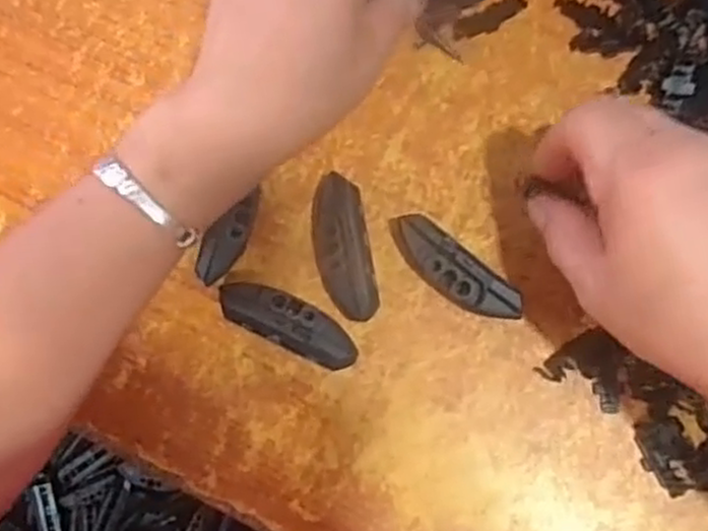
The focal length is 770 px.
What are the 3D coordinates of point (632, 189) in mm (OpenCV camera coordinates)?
(96, -26, 282)

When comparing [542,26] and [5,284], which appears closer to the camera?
[5,284]

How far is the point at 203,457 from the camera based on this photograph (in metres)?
0.365

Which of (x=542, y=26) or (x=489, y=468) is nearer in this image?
(x=489, y=468)

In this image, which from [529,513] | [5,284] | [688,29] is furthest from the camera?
[688,29]

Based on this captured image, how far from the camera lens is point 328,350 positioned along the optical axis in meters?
0.356

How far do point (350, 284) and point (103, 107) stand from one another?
0.165 meters

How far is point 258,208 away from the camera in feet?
1.280

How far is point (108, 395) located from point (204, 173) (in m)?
0.133

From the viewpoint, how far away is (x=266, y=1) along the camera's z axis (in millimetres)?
316

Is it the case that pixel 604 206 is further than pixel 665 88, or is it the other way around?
pixel 665 88

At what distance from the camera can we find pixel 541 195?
0.344 m

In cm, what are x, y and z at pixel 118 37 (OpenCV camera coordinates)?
(-12.7, -12.1, 41.2)

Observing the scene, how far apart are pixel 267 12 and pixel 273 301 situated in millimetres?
128

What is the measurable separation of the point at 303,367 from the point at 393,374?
0.145 ft

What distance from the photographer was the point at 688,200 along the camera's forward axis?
0.910ft

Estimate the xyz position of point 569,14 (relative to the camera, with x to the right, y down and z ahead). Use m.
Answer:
(0.106, -0.125, 0.409)

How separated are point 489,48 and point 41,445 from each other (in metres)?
0.286

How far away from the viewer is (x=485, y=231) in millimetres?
386

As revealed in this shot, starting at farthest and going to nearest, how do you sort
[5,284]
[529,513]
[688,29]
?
[688,29] → [529,513] → [5,284]

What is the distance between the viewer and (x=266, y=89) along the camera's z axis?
0.314 metres

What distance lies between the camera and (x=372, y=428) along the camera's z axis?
369 mm

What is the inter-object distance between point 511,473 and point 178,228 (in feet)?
0.626
